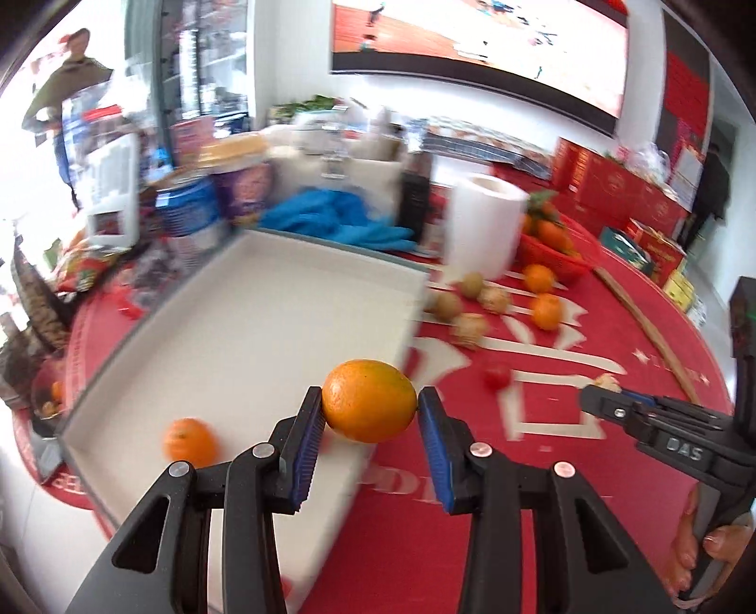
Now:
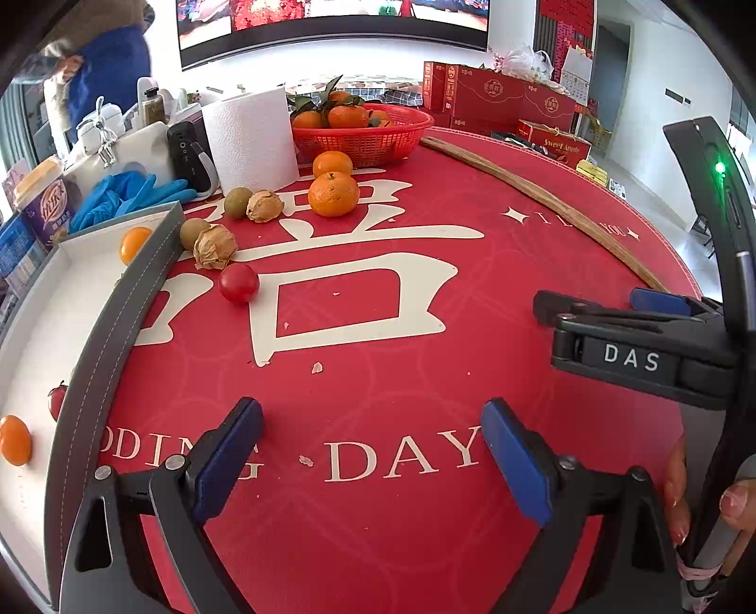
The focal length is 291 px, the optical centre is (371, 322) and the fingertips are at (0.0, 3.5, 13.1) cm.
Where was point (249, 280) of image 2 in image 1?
[511, 376]
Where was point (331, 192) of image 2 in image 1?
[553, 315]
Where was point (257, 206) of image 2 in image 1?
[496, 301]
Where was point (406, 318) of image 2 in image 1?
[585, 425]
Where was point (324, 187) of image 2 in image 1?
[547, 307]
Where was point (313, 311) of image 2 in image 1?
[540, 408]
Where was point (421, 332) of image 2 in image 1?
[593, 437]
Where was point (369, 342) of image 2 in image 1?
[569, 438]
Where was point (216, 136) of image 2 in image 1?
[471, 219]
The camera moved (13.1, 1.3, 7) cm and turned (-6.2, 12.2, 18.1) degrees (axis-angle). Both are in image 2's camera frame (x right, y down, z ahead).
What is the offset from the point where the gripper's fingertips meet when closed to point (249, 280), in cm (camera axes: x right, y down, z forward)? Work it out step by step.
In image 1: (511, 376)
Lens distortion: too large to triangulate
Depth ≈ 14.7 cm
Right of the camera ≈ -6.6 cm
Down from the camera ≈ -2.3 cm
From the fingertips = (right, down, depth) - fingertips = (-6.6, -2.3, 14.7) - (0.0, 3.5, 13.1) = (-6.6, -5.8, 1.6) cm
Would the fingertips close on that exact spot? no
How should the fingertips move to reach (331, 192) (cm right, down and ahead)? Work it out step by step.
In image 1: (553, 315)
Lens distortion: too large to triangulate
Depth ≈ 18.8 cm
Right of the camera ≈ -2.8 cm
Down from the camera ≈ -9.1 cm
From the fingertips = (right, down, depth) - fingertips = (-2.8, -9.1, 18.8) - (0.0, 3.5, 13.1) = (-2.8, -12.6, 5.7) cm
Would the fingertips close on that exact spot? no
